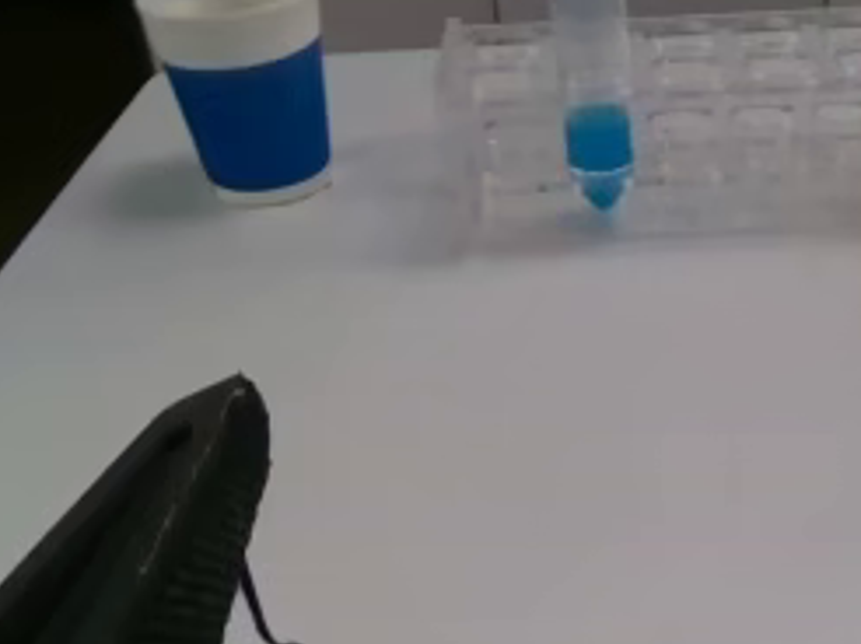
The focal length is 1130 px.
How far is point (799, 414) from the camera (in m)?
0.39
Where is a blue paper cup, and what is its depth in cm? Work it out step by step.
Pixel: (229, 12)
Edge pixels: (172, 88), (322, 76)
Size in pixels = √((322 - 172)² + (88 - 76)²) = 150 px
Physical size ≈ 6.5 cm
Depth = focal length × physical size / size in pixels = 1130 × 6.5 / 150 = 49.0 cm
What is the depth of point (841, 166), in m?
0.47
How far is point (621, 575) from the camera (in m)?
0.34
